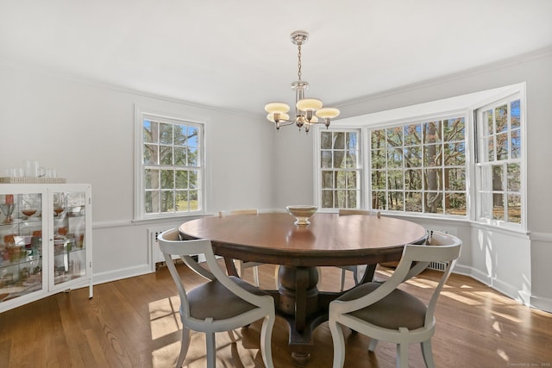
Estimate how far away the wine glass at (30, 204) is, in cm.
254.7
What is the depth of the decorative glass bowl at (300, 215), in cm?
209.8
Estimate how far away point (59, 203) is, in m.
2.764
